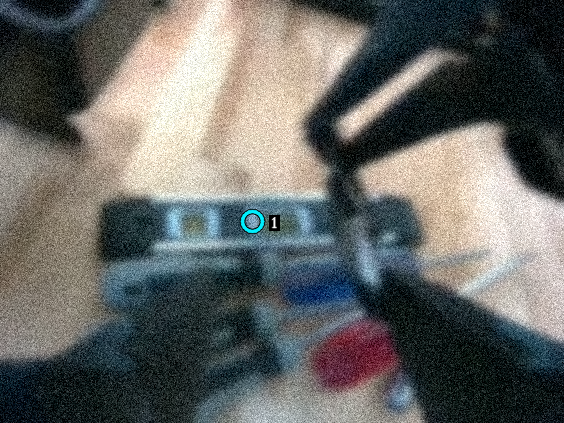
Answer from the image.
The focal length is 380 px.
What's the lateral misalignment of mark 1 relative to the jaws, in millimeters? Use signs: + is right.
-20
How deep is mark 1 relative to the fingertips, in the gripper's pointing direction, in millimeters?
141
